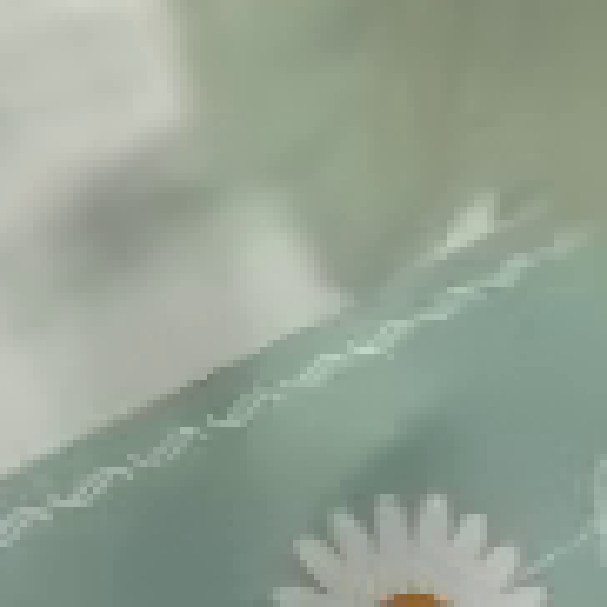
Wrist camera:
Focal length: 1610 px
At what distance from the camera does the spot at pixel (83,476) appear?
The camera is 23.0 in from the spot at pixel (83,476).
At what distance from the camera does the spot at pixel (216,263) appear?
The camera is 24.7 in from the spot at pixel (216,263).
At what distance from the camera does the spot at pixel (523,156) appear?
The camera is 27.3 in from the spot at pixel (523,156).
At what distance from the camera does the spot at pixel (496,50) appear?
The camera is 27.6 in from the spot at pixel (496,50).
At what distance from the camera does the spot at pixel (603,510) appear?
The camera is 25.7 in from the spot at pixel (603,510).
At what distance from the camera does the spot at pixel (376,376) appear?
The camera is 25.1 in from the spot at pixel (376,376).
